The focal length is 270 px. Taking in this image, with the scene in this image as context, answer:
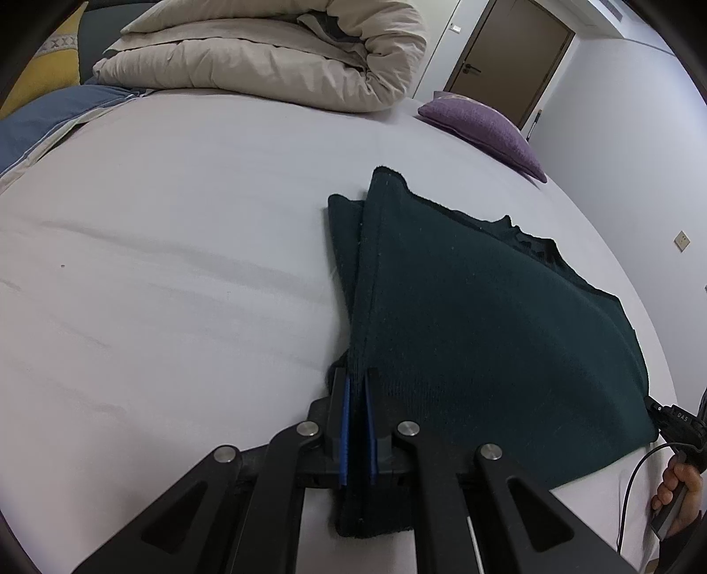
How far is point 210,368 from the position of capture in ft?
0.363

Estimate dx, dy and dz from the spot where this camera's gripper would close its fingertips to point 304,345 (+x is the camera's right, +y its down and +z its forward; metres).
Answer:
(-0.024, -0.014, 0.003)

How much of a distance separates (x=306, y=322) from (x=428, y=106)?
75.8 centimetres

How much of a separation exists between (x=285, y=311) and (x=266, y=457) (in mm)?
88

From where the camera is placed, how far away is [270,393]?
0.113 metres

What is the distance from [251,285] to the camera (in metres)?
0.145

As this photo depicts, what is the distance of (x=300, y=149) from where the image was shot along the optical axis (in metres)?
0.268

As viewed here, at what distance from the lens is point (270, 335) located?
5.15 inches

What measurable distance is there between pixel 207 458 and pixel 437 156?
496 millimetres

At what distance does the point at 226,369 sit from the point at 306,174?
0.197 meters

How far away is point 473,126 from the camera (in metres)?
0.577

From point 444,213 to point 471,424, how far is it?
18.4cm

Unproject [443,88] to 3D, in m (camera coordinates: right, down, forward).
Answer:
(0.814, -1.947, 1.765)

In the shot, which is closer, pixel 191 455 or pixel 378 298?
pixel 191 455

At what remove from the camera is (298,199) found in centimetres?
20.6

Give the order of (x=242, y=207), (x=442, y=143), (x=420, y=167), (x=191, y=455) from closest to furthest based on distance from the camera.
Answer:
1. (x=191, y=455)
2. (x=242, y=207)
3. (x=420, y=167)
4. (x=442, y=143)

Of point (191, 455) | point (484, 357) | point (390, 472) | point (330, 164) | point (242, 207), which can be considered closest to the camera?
point (390, 472)

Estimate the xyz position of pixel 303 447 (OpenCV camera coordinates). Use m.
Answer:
(-0.015, 0.042, 0.071)

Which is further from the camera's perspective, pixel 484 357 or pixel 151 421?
pixel 484 357

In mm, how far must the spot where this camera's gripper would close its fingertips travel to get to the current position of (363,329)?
24

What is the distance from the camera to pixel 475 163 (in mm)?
482

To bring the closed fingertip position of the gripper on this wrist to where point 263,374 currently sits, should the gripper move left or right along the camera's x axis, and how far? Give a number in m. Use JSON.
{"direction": "left", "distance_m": 0.042}

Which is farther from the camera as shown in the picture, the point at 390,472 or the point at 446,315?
the point at 446,315

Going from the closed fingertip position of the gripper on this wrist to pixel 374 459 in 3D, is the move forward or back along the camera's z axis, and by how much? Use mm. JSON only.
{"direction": "back", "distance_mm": 63}

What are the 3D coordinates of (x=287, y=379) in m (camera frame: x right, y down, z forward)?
(-0.031, 0.035, 0.120)

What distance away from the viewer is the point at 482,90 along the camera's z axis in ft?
5.498

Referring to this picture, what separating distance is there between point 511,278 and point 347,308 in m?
0.148
